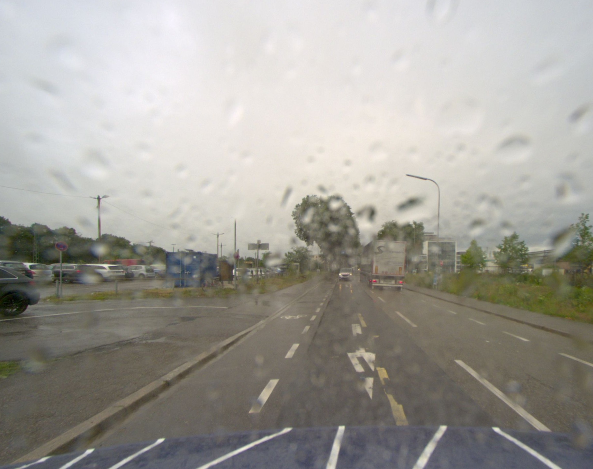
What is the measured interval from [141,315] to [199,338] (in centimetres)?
458

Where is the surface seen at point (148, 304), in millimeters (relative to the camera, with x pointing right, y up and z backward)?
(-6054, -3011, -13466)

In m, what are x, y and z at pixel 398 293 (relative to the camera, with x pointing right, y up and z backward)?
(7.27, -4.11, -20.19)

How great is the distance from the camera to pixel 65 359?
19.3 ft

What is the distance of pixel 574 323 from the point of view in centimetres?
801

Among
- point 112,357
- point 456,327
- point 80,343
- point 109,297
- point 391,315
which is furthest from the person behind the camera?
point 109,297

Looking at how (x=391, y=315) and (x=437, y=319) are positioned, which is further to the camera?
(x=391, y=315)

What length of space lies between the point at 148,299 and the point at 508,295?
19.1 metres

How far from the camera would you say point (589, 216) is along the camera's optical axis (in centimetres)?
1816

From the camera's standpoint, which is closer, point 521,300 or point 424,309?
point 424,309

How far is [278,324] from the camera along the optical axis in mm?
9648

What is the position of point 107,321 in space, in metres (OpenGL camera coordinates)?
(-5.56, -2.68, -9.77)

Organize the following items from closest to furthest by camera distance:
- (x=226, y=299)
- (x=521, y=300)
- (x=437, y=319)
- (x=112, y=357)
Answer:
(x=112, y=357)
(x=437, y=319)
(x=521, y=300)
(x=226, y=299)

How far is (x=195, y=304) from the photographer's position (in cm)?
1432

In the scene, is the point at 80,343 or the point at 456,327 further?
the point at 456,327

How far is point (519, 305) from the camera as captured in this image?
11.4m

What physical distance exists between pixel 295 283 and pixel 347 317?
68.3 feet

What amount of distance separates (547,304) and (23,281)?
1833 cm

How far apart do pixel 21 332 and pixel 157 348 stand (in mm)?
3961

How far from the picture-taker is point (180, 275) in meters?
20.0

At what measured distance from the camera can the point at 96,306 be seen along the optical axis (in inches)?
499

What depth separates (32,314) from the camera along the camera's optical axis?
10.1m

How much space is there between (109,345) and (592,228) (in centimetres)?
2592
